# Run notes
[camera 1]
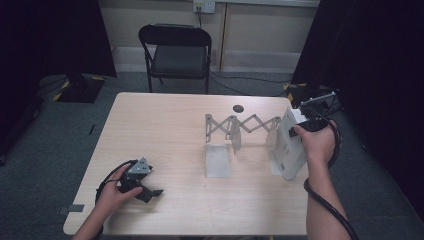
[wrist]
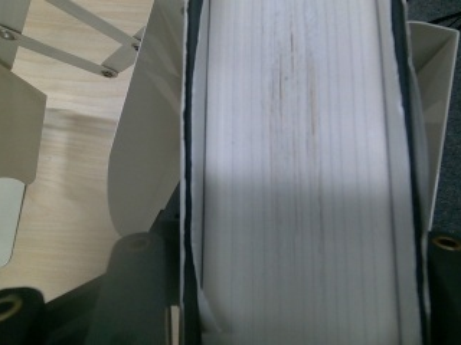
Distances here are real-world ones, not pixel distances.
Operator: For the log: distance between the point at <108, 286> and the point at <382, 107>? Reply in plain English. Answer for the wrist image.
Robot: About 6.8 cm apart.
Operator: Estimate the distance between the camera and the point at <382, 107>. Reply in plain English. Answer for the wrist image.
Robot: Looks like 6.6 cm.
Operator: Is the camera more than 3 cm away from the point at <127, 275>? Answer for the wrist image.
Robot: Yes.
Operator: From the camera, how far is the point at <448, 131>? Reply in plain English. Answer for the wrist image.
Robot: About 89.1 cm.
